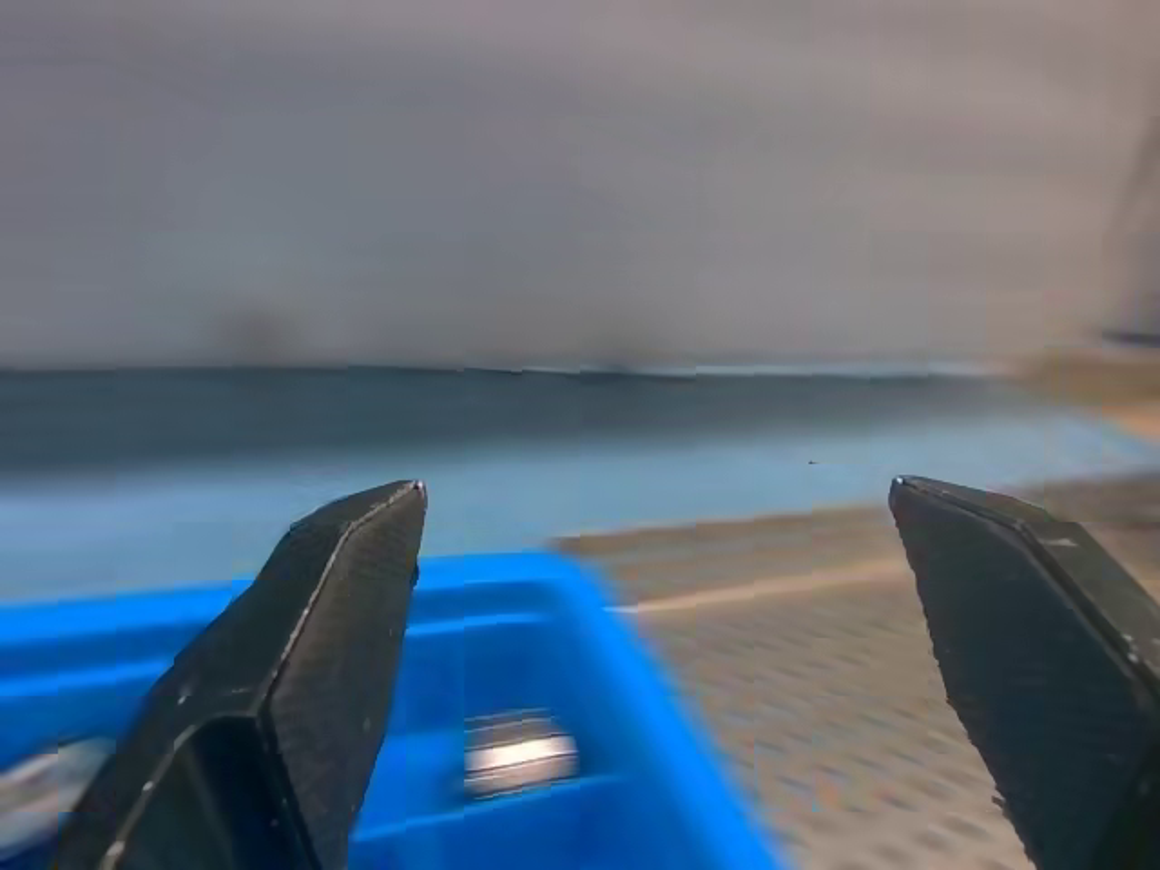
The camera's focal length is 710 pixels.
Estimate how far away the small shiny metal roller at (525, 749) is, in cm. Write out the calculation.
Real size ≈ 2.9 cm
Opposite edges: (467, 760), (572, 742)
Size in the image = √((572 - 467)² + (760 - 742)²) = 107 px
Depth = focal length · real size / size in the image = 710 · 2.9 / 107 = 19.2 cm
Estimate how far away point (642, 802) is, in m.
0.17
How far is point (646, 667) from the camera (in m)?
0.19
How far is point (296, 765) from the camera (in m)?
0.06
